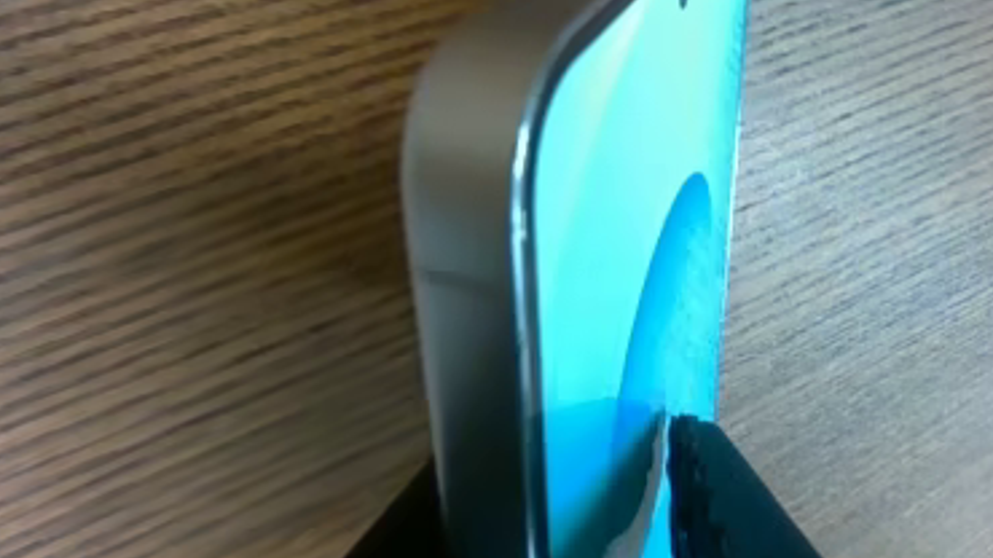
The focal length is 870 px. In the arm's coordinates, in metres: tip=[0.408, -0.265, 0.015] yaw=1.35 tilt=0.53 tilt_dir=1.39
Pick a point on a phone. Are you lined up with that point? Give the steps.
Phone: at (575, 103)
Going straight down, the gripper lands at: (488, 328)
Error right in the image ≈ -0.014 m (as if seen from straight overhead; perspective puts the point's pixel right of the landing spot)
Error up in the image ≈ 0.052 m
Image right, in the arm's axes = (cos(yaw), sin(yaw)) = (cos(1.35), sin(1.35)) = (0.219, 0.976)
Image up, in the arm's axes = (-sin(yaw), cos(yaw)) = (-0.976, 0.219)
Move = error right × image right + error up × image up = -0.014 × (0.219, 0.976) + 0.052 × (-0.976, 0.219) = (-0.054, -0.002) m
New position = tip + move = (0.408, -0.265) + (-0.054, -0.002) = (0.354, -0.267) m
Length of the move = √((-0.054)² + (-0.002)²) = 0.054 m
Lined up (within 0.02 m)? 0.054 ≥ 0.02, so no
